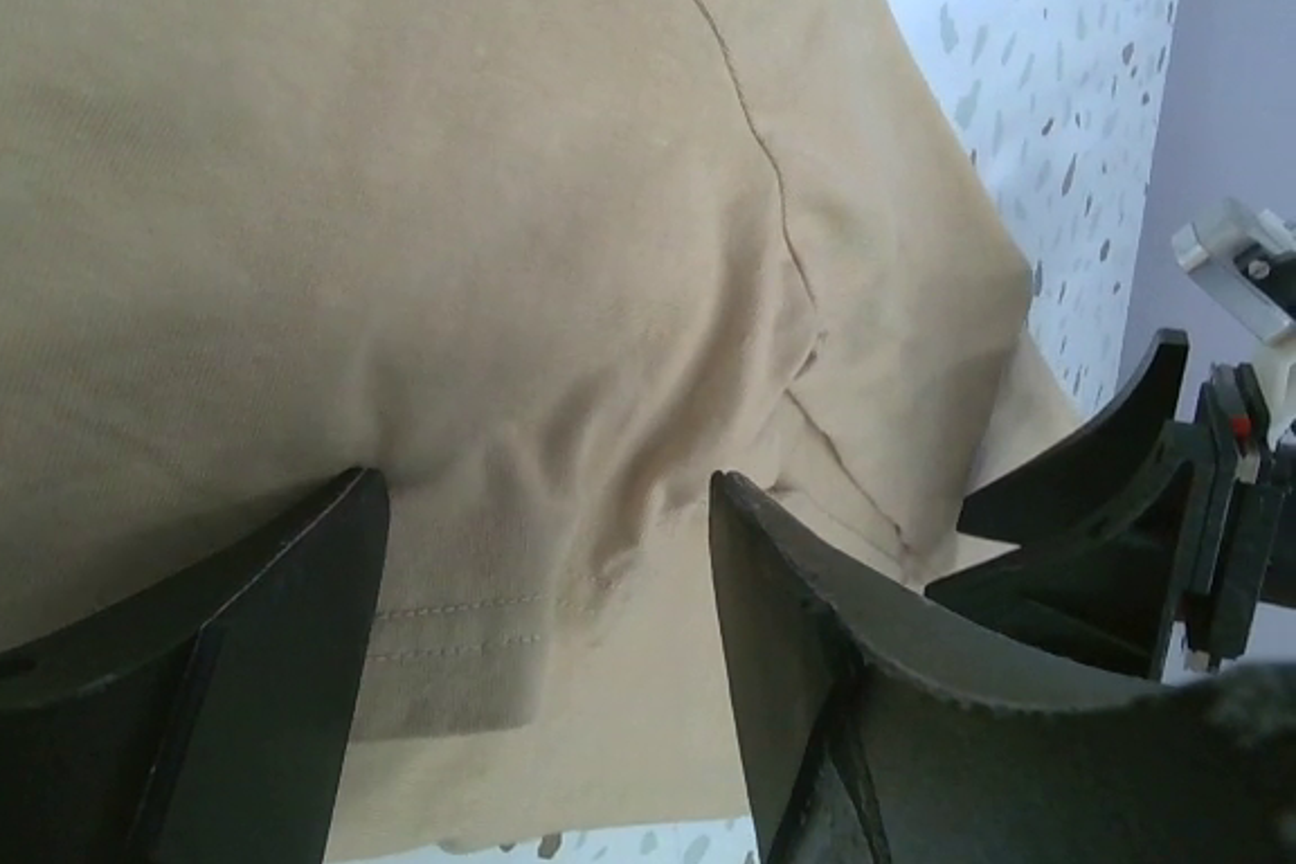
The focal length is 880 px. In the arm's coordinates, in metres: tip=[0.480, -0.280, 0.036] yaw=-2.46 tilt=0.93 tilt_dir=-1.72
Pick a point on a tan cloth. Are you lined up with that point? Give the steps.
Tan cloth: at (419, 199)
Going straight down, the gripper lands at: (465, 450)
Error right in the picture ≈ -0.010 m
Error up in the picture ≈ 0.047 m
Picture right, in the arm's axes = (cos(yaw), sin(yaw)) = (cos(-2.46), sin(-2.46)) = (-0.777, -0.630)
Picture up, in the arm's axes = (-sin(yaw), cos(yaw)) = (0.630, -0.777)
Move = error right × picture right + error up × picture up = -0.010 × (-0.777, -0.630) + 0.047 × (0.630, -0.777) = (0.037, -0.030) m
New position = tip + move = (0.480, -0.280) + (0.037, -0.030) = (0.517, -0.310) m
Length of the move = √(0.037² + (-0.030)²) = 0.048 m
Lined up (within 0.02 m)? 0.048 ≥ 0.02, so no
